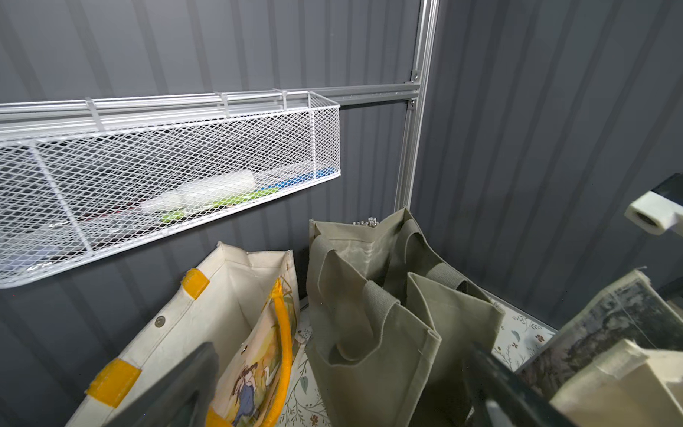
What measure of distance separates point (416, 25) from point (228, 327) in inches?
29.06

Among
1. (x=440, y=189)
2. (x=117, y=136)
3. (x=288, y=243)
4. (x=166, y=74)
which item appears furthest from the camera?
(x=440, y=189)

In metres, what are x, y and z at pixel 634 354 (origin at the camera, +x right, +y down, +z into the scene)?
(0.232, 0.105, 0.199)

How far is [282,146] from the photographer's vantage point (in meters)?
0.35

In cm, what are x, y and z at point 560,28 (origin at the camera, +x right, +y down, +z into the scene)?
(40.3, -31.9, 46.2)

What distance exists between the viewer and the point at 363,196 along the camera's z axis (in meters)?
0.69

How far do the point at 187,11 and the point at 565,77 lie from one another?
2.100 feet

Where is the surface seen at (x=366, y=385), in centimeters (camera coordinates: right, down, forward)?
(3.1, 20.0, 31.0)

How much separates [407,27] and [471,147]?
308mm

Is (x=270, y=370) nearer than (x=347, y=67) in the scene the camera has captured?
Yes

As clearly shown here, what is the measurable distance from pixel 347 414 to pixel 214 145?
0.40m

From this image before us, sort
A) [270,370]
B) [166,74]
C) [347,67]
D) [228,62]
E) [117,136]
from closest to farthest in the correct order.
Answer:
1. [117,136]
2. [166,74]
3. [228,62]
4. [270,370]
5. [347,67]

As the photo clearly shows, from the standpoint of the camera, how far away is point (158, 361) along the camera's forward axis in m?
0.31

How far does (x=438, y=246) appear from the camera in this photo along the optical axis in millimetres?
804

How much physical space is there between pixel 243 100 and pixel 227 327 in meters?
0.36

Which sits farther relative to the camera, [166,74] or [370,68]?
[370,68]

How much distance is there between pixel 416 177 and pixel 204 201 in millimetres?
635

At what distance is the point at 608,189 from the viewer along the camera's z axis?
0.48 metres

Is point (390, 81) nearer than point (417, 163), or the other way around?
point (390, 81)

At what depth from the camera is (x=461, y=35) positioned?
1.892ft

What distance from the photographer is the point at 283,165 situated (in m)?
0.36

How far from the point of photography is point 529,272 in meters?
0.64

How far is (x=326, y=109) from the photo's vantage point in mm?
368
